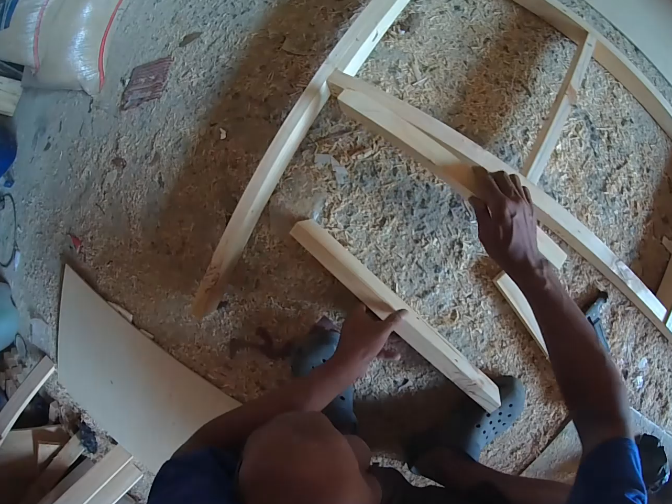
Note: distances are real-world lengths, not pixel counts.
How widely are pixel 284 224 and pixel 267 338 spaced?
0.752 ft

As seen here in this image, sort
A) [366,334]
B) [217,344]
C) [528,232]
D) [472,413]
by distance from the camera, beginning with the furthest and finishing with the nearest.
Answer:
1. [217,344]
2. [472,413]
3. [366,334]
4. [528,232]

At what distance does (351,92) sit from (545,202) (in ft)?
1.186

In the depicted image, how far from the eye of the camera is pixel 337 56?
48.5 centimetres

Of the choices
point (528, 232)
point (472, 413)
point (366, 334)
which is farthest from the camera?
point (472, 413)

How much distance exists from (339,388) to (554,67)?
2.507 ft

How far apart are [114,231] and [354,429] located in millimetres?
758

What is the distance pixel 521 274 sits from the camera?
14.24 inches

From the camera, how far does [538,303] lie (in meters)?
0.341

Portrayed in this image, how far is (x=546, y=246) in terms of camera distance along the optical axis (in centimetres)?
41.0

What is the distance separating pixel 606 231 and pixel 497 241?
0.381 m

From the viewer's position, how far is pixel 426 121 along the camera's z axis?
1.506 ft

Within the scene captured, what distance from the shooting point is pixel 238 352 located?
646 mm

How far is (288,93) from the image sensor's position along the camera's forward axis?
23.74 inches

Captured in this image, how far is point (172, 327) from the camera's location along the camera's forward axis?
0.689 metres

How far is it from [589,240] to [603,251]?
0.043 m

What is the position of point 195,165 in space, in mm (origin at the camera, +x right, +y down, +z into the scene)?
(-313, -194, 648)

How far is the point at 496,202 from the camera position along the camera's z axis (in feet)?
1.236

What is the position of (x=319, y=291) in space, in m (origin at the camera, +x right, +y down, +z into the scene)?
(-0.031, 0.075, 0.612)

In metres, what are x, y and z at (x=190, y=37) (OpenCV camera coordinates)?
(-0.398, -0.572, 0.652)

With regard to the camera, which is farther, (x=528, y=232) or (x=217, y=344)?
(x=217, y=344)

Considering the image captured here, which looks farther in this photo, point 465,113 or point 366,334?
point 465,113
